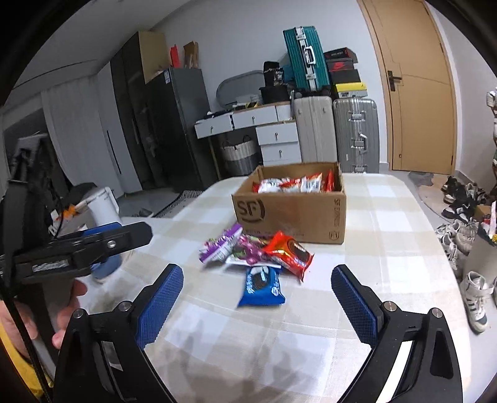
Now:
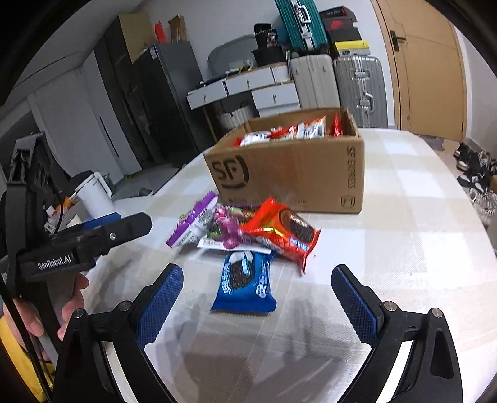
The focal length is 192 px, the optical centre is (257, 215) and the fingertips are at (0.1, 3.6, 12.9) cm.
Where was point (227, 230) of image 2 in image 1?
[250, 251]
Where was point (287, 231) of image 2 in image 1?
[292, 253]
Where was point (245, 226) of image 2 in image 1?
[264, 249]
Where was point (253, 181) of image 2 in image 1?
[267, 218]
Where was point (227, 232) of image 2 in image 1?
[250, 253]
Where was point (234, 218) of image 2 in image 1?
[254, 243]
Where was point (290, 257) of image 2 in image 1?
[293, 271]
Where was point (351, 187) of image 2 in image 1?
[336, 225]
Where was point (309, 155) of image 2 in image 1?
[309, 203]
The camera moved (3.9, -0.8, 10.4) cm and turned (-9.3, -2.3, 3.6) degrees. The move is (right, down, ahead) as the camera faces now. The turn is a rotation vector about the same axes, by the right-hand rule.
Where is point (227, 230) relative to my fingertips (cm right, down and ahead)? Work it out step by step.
Match in image 1: (250, 251)
Lens distortion: small
Corrected for the turn = (250, 251) rotated by (9.3, 2.3, -3.6) degrees = (259, 220)
Disparity in x = 259 - 227 = 32 px
Pixels from centre = 259 - 257 = 2 px
Depth = (focal length × move right - pixels from centre × move ahead) / disparity = (192 × 3.9 - 2 × 10.4) / 32 = (748.8 - 20.8) / 32 = 728 / 32 = 22.8 cm
Right of the camera = (x - centre x) × depth / focal length = (227 - 257) × 22.8 / 192 = -3.6 cm
Down from the camera = (y - centre y) × depth / focal length = (230 - 215) × 22.8 / 192 = 1.8 cm
From the fingertips = (right, down, depth) - fingertips = (-3.6, 1.8, 22.8) - (0.1, 3.6, 12.9) = (-3.7, -1.8, 9.9) cm
Is that point where the fingertips would close? no
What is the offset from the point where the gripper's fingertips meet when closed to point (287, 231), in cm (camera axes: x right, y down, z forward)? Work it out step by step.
Match in image 1: (292, 253)
Lens distortion: small
Corrected for the turn = (292, 253) rotated by (9.3, 2.3, -3.6) degrees = (301, 219)
Disparity in x = 301 - 287 = 14 px
Pixels from centre = 301 - 257 = 44 px
Depth = (focal length × move right - pixels from centre × move ahead) / disparity = (192 × 3.9 - 44 × 10.4) / 14 = (748.8 - 457.6) / 14 = 291.2 / 14 = 20.8 cm
Right of the camera = (x - centre x) × depth / focal length = (287 - 257) × 20.8 / 192 = 3.2 cm
Down from the camera = (y - centre y) × depth / focal length = (231 - 215) × 20.8 / 192 = 1.7 cm
From the fingertips = (right, down, depth) - fingertips = (3.2, 1.7, 20.8) - (0.1, 3.6, 12.9) = (3.1, -1.9, 7.9) cm
Is that point where the fingertips would close? no
